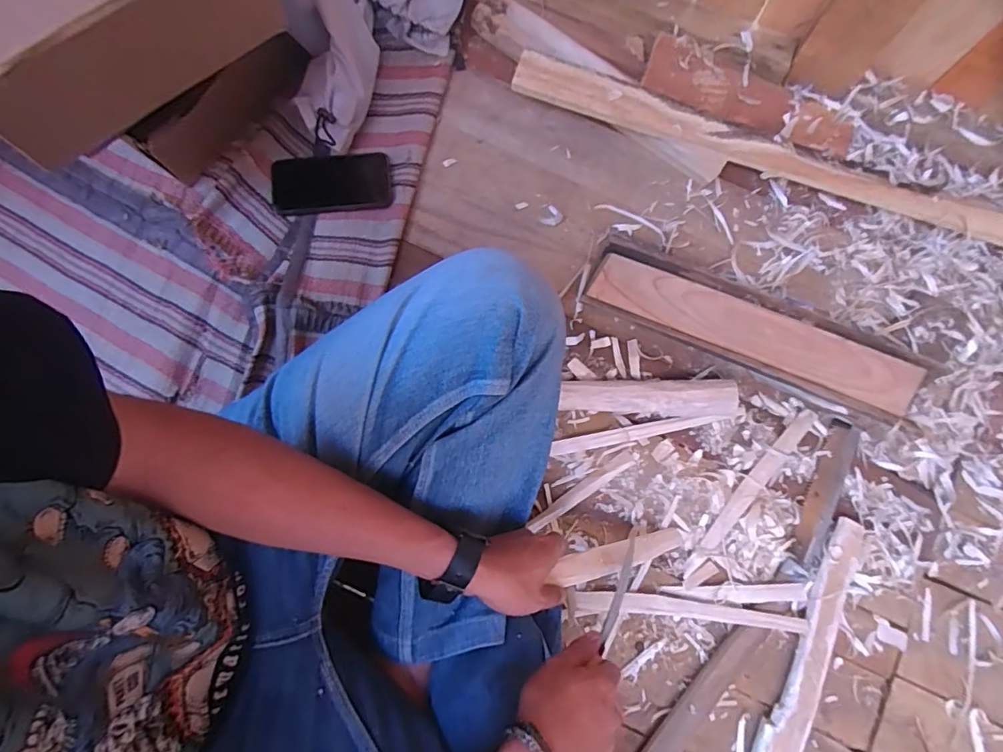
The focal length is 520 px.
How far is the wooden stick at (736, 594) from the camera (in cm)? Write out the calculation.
Edge pixels: (660, 591), (810, 589)
Actual size across the view ≈ 17.3 cm
Size in pixels = √((810 - 660)² + (591 - 589)²) = 150 px
Depth = focal length × actual size / size in pixels = 520 × 17.3 / 150 = 60.0 cm
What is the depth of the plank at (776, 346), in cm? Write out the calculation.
Edge pixels: (594, 275), (913, 397)
Actual size across the view ≈ 40.3 cm
Size in pixels = √((913 - 594)² + (397 - 275)²) = 342 px
Depth = focal length × actual size / size in pixels = 520 × 40.3 / 342 = 61.3 cm
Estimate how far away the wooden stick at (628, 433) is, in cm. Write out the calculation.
Edge pixels: (549, 452), (728, 417)
Actual size across the view ≈ 22.0 cm
Size in pixels = √((728 - 549)² + (452 - 417)²) = 182 px
Depth = focal length × actual size / size in pixels = 520 × 22.0 / 182 = 62.9 cm
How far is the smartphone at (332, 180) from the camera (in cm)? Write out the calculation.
Edge pixels: (271, 189), (392, 179)
Actual size across the view ≈ 15.5 cm
Size in pixels = √((392 - 271)² + (189 - 179)²) = 121 px
Depth = focal length × actual size / size in pixels = 520 × 15.5 / 121 = 66.6 cm
